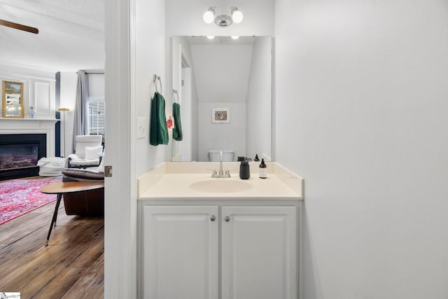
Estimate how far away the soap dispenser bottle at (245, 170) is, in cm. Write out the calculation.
Edge pixels: (244, 160), (244, 179)
Real span ≈ 14.6 cm
Span in the image = 179 - 160 = 19 px
Focal length ≈ 240 px
Distance = focal length · real span / span in the image = 240 · 14.6 / 19 = 184.4 cm
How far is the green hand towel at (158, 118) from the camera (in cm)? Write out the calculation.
Edge pixels: (158, 92), (158, 145)
Real span ≈ 35.1 cm
Span in the image = 145 - 92 = 53 px
Distance = focal length · real span / span in the image = 240 · 35.1 / 53 = 158.9 cm
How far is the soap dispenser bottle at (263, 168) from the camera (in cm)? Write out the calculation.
Edge pixels: (263, 158), (263, 178)
Real span ≈ 15.8 cm
Span in the image = 178 - 158 = 20 px
Distance = focal length · real span / span in the image = 240 · 15.8 / 20 = 189.6 cm
